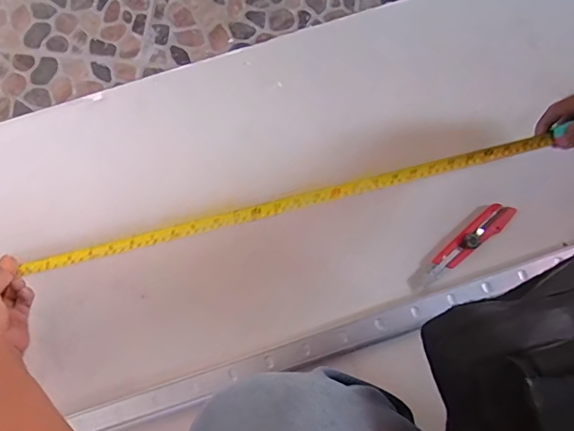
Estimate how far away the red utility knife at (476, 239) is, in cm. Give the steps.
Edges: (433, 275), (507, 206)
Actual size across the view ≈ 14.1 cm
Size in pixels = √((507 − 433)² + (275 − 206)²) = 101 px
Focal length ≈ 450 px
Depth = focal length × actual size ÷ size in pixels = 450 × 14.1 ÷ 101 = 62.8 cm
